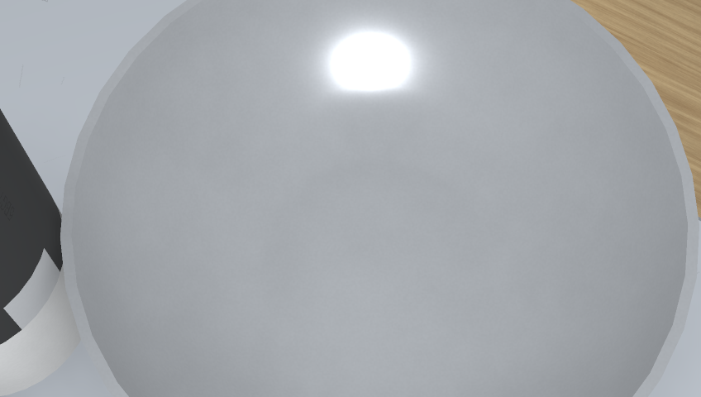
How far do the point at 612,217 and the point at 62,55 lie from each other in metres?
0.185

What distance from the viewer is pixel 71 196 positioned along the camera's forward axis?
1.074 feet

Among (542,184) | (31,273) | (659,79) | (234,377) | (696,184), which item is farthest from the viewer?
(696,184)

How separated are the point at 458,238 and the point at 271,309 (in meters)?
0.060

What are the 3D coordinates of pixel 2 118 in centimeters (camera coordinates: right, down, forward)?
(-8.0, -1.8, 28.2)

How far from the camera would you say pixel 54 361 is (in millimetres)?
353

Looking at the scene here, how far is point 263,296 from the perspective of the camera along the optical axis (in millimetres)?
363

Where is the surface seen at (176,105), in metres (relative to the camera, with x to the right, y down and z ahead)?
(-0.052, -0.028, 0.361)

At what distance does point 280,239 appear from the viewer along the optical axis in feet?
1.216

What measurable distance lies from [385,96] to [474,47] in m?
0.032

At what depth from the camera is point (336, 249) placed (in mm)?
369

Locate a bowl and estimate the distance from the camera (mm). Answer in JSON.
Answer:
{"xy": [379, 206], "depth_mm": 375}

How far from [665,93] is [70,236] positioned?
0.206 m

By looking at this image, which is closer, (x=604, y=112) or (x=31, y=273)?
(x=31, y=273)

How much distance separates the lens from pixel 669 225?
0.331 meters

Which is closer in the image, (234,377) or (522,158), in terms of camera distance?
(234,377)

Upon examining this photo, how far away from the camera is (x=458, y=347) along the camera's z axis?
0.357 m

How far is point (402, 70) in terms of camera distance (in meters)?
0.380
